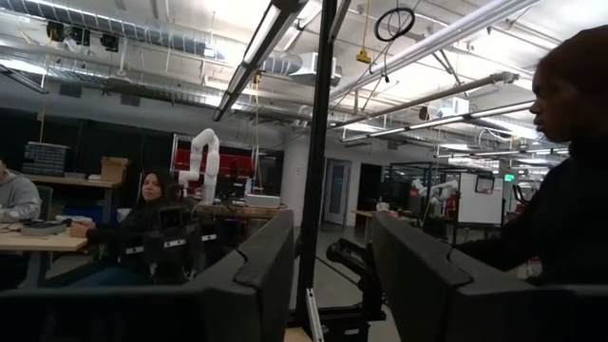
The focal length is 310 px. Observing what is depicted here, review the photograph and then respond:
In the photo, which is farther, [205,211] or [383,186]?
[383,186]

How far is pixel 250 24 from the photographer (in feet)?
11.219

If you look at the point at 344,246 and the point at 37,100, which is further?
the point at 37,100

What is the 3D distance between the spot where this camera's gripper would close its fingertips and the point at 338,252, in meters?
1.027

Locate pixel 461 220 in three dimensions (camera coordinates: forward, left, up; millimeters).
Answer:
(4842, -2451, -737)

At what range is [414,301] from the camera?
7.5 centimetres

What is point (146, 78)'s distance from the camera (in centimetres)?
449.4

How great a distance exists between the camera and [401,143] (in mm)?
5759

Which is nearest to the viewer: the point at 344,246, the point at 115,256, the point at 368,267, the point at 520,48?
the point at 368,267

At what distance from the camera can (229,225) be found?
3342mm

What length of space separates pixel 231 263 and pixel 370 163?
567.6cm

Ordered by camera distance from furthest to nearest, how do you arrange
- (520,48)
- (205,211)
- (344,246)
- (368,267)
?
(520,48) > (205,211) > (344,246) > (368,267)

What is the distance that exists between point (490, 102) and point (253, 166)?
3.701 m

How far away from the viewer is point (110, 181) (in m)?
4.242

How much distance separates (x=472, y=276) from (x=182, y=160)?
4891 millimetres

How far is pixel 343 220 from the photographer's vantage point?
541.2cm

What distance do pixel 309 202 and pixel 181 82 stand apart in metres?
4.503

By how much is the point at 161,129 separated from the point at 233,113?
120.1 cm

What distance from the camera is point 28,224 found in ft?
6.635

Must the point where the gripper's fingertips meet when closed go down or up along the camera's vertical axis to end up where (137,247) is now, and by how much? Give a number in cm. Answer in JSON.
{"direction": "down", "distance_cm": 12.6}

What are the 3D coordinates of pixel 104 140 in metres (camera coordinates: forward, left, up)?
(4.537, 3.009, 0.509)

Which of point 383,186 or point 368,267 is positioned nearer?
point 368,267

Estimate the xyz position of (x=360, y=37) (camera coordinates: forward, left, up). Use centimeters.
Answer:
(355.8, -63.0, 158.9)

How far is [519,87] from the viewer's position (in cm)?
424.4

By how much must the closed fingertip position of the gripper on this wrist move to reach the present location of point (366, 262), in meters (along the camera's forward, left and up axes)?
(0.868, -0.180, -0.262)

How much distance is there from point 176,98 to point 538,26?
4828mm

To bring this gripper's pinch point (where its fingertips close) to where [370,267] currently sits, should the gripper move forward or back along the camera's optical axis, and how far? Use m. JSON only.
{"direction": "forward", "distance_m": 0.849}
